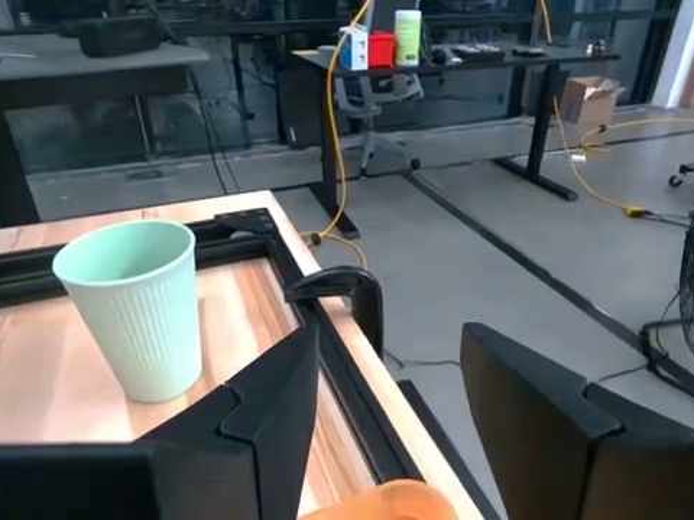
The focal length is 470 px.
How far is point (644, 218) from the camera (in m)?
2.512
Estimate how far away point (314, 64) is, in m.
2.165
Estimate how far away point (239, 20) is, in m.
3.240
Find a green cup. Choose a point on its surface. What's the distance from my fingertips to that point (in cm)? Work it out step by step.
Where the fingertips would meet: pixel (398, 340), depth ≈ 10.9 cm
Green cup: pixel (123, 257), depth ≈ 31.7 cm
Ahead = object depth - fingertip depth = 31.7 - 10.9 = 20.8 cm
Right of the fingertips ≈ -16.7 cm
Down from the fingertips ≈ -2.0 cm
Total distance = √(ahead² + right² + down²) = √(20.8² + (-16.7)² + (-2.0)²) = 26.7 cm
